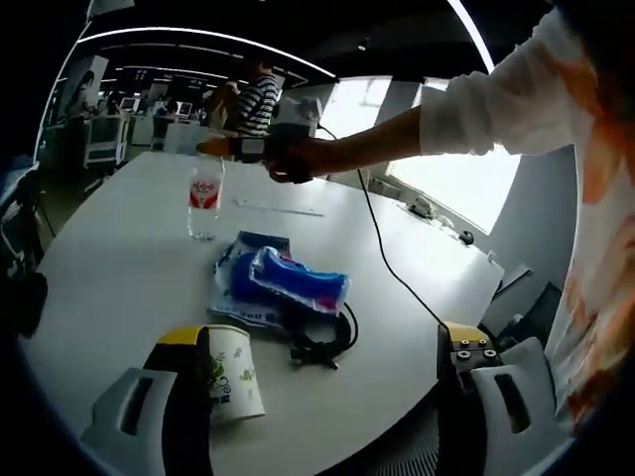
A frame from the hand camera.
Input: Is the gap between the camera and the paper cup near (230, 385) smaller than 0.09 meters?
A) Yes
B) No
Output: B) No
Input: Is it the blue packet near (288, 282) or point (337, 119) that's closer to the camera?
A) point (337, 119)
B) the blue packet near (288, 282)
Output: B) the blue packet near (288, 282)
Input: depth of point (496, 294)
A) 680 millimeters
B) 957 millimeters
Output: A) 680 millimeters
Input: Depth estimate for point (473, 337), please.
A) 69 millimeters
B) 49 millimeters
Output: A) 69 millimeters
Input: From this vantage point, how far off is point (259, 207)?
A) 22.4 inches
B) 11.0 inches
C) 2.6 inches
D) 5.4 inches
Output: A) 22.4 inches
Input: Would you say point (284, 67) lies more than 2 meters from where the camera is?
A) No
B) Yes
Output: B) Yes
